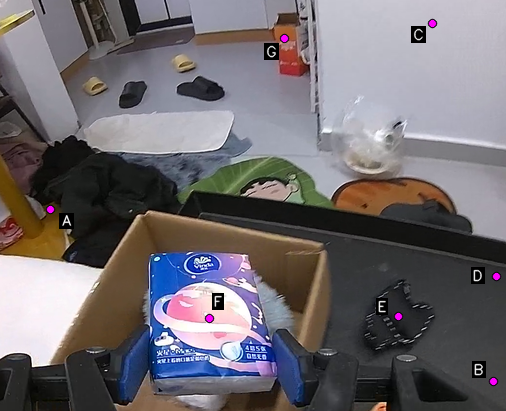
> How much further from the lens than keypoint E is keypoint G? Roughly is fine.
1.34m
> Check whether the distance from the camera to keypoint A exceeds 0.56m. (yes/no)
yes
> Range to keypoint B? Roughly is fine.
0.24m
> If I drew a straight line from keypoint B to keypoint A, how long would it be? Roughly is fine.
1.30m
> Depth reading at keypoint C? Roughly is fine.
0.89m
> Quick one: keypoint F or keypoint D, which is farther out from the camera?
keypoint D
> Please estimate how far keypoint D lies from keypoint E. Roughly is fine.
0.13m
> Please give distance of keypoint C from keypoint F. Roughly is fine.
1.12m
